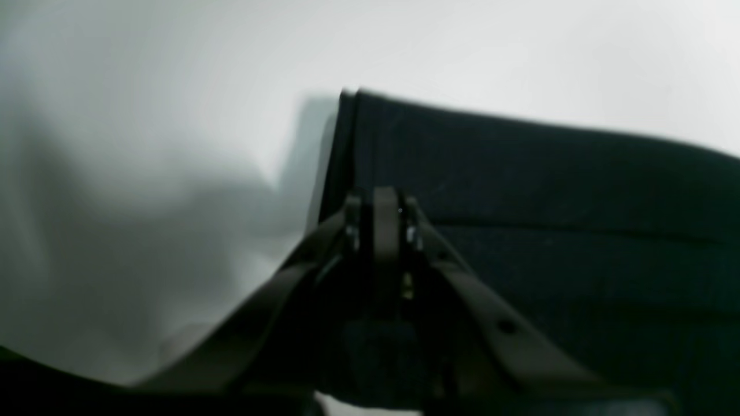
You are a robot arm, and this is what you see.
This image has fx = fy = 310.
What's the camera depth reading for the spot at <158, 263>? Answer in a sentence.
I'd say 8.3 inches.

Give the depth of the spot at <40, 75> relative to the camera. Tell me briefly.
Approximately 9.0 inches.

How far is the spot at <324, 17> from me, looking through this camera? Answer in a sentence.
It's 9.0 inches away.

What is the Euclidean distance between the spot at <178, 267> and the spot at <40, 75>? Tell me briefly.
Roughly 7.1 inches.

